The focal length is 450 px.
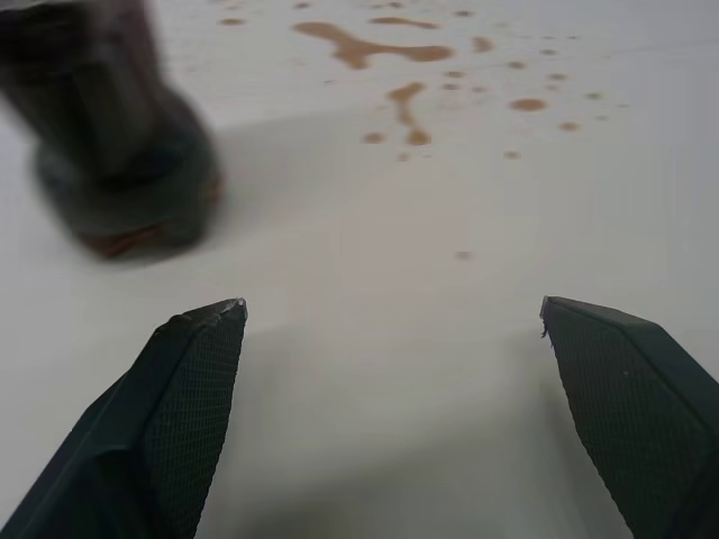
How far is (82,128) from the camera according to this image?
0.332 ft

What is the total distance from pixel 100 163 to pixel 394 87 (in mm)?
155

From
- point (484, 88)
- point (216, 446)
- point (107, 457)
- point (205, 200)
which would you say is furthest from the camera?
point (484, 88)

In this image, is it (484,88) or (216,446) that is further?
(484,88)

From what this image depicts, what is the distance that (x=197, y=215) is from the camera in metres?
0.14

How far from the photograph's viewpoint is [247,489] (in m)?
0.09

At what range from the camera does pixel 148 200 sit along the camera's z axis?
0.12m

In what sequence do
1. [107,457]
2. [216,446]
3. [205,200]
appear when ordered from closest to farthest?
[107,457]
[216,446]
[205,200]

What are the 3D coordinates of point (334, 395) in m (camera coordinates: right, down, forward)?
(-0.006, 0.029, 0.105)

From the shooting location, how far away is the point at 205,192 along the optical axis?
0.14 meters

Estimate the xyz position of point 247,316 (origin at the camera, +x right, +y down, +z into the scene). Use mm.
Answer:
(-30, 11, 119)

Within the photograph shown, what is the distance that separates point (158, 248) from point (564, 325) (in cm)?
11.9

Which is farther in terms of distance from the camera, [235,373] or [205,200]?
[205,200]

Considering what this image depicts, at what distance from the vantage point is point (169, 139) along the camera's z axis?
0.12 m

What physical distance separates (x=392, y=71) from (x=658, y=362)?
210 millimetres

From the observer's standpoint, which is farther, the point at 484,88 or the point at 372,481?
the point at 484,88

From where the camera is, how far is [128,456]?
57 mm

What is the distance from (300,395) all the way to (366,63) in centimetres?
20.1

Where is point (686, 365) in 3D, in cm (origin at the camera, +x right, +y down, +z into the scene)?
(5.0, 1.4, 6.7)

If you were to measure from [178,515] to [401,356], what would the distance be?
62mm

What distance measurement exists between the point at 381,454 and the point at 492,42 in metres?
0.26

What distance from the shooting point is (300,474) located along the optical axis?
0.09 metres

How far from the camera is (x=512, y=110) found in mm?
207
